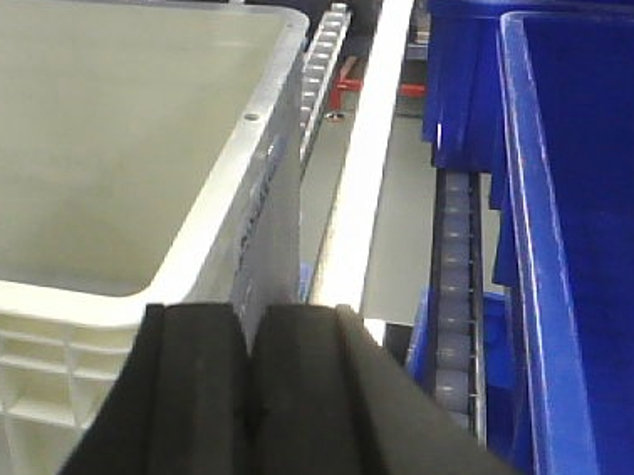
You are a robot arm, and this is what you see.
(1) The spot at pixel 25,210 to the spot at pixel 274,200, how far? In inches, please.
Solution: About 10.1 in.
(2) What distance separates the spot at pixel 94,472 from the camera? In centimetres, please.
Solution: About 8.4 cm.
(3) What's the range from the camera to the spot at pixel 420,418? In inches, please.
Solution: About 3.6 in.
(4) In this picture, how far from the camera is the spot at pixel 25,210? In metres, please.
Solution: About 0.608 m.
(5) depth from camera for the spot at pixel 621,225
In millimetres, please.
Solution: About 708 mm.
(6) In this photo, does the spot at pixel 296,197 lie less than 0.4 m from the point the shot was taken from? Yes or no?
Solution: No.
